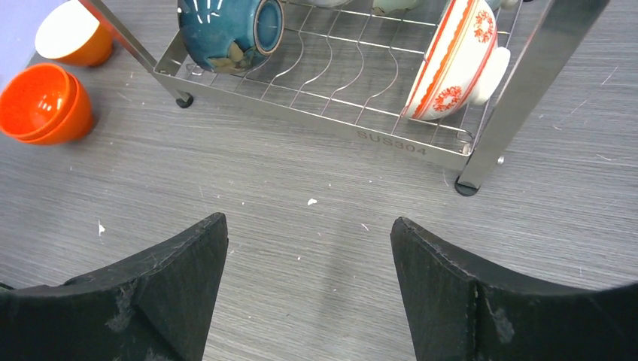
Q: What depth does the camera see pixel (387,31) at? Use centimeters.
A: 41.7 centimeters
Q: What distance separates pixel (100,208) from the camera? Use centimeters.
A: 42.6 centimeters
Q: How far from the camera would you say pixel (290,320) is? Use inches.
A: 12.7 inches
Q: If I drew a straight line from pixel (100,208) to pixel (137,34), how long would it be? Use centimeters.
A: 29.9 centimeters
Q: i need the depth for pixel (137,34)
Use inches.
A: 21.0 inches
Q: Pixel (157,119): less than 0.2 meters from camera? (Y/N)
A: N
